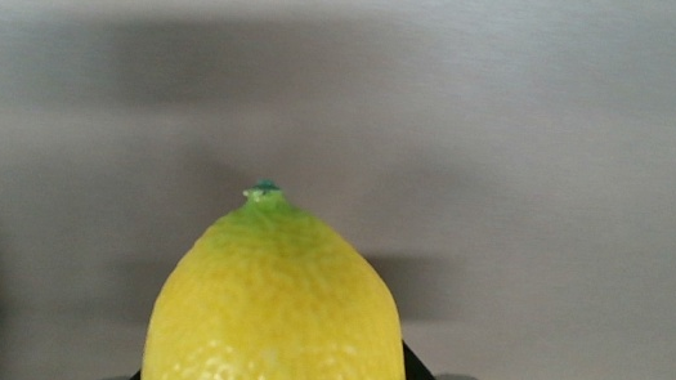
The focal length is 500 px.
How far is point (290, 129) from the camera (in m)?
0.179
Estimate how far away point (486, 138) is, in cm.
17.8
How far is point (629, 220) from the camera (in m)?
0.184
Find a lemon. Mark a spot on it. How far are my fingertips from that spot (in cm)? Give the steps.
Where the fingertips would meet: at (290, 338), depth ≈ 16.4 cm
Lemon: at (273, 354), depth ≈ 9.0 cm
Ahead = object depth - fingertip depth = 9.0 - 16.4 = -7.4 cm
Right of the fingertips ≈ 0.2 cm
Down from the fingertips ≈ -2.4 cm
Distance = sqrt(ahead^2 + right^2 + down^2) = sqrt((-7.4)^2 + 0.2^2 + (-2.4)^2) = 7.8 cm
